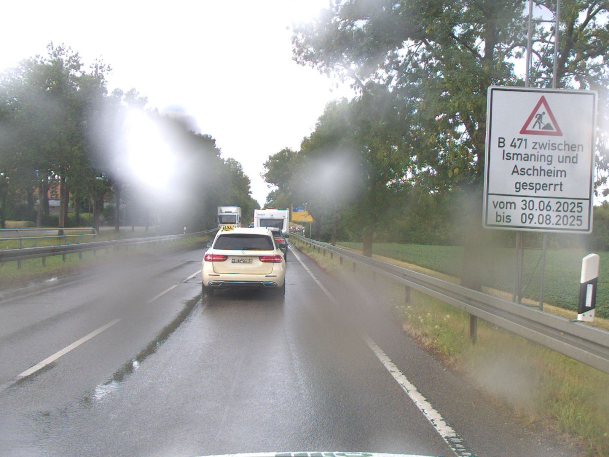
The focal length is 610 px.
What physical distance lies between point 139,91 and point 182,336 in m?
51.9

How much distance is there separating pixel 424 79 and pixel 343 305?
4.82 m

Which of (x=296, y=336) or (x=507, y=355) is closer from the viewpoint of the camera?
(x=507, y=355)

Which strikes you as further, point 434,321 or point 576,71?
point 576,71

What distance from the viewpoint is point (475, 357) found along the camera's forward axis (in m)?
7.00

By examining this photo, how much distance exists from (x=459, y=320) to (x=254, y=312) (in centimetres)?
355

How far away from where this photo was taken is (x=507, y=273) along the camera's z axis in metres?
39.5

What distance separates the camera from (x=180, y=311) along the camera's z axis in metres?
10.8

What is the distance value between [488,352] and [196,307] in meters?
6.68

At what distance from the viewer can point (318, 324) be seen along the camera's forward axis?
971 centimetres

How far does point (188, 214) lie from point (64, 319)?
5743 centimetres

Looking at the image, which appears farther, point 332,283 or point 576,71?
point 332,283

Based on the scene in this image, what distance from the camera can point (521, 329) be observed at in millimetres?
6352

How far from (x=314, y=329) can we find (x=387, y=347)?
1.66m

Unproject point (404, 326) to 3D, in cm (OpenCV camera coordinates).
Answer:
(153, 144, 946)

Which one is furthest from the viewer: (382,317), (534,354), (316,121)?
(316,121)

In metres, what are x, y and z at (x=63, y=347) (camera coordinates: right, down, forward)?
(-2.96, 1.39, 7.50)

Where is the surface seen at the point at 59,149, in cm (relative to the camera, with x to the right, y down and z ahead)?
(-1624, -499, 4040)

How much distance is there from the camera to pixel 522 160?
37.0 feet

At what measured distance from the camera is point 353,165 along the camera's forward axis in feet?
108

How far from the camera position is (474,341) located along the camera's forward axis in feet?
26.2

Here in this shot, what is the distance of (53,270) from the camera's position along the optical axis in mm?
18568

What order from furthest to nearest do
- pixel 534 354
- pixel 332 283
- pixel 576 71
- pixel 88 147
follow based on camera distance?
pixel 88 147 → pixel 332 283 → pixel 576 71 → pixel 534 354
